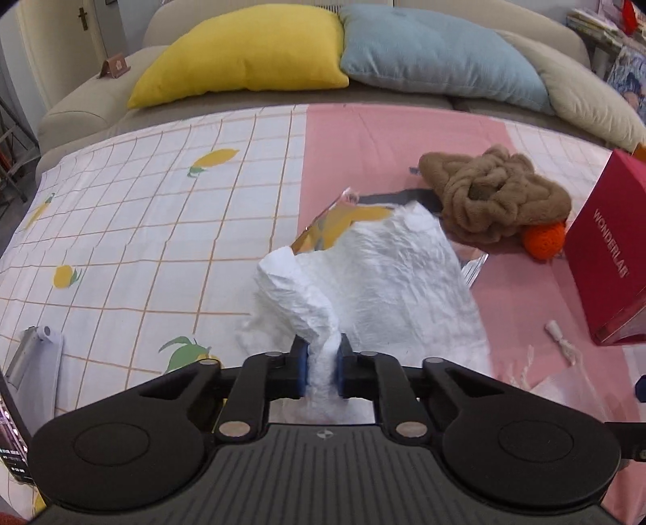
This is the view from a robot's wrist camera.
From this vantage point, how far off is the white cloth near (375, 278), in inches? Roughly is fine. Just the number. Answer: 6
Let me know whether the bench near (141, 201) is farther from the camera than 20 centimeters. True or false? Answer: true
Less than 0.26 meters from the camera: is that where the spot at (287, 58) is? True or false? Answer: false
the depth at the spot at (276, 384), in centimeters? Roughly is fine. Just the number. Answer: 9
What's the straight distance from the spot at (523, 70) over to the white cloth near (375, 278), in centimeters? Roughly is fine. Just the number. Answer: 58
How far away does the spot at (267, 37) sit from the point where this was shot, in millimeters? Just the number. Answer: 397
